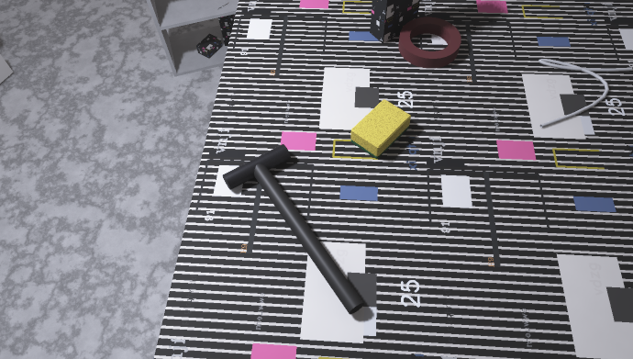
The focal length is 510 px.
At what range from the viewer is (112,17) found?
2.452 m

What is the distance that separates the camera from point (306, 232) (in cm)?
73.0

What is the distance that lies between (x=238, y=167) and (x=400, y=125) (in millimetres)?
271

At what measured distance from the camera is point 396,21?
95.6cm

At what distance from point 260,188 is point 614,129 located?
60.0 cm

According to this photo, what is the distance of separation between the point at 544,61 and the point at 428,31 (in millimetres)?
220

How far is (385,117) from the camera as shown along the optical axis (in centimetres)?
83.4

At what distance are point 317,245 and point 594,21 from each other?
2.398 ft

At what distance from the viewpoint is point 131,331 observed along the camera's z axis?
1608 millimetres

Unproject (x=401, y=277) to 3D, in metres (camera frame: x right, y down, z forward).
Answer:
(0.121, 0.140, 0.715)

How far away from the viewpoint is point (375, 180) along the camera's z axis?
80.7cm

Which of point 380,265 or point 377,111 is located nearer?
point 380,265

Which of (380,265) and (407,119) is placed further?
(407,119)

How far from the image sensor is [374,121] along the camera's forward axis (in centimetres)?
83.1

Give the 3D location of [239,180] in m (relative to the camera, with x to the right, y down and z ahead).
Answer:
(-0.120, 0.001, 0.791)

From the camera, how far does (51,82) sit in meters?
2.228

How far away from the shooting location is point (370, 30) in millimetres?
990

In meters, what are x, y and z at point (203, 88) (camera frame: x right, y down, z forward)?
(-0.487, -0.390, 2.181)

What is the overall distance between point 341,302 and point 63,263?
1.405m

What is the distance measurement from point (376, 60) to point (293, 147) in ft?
0.827
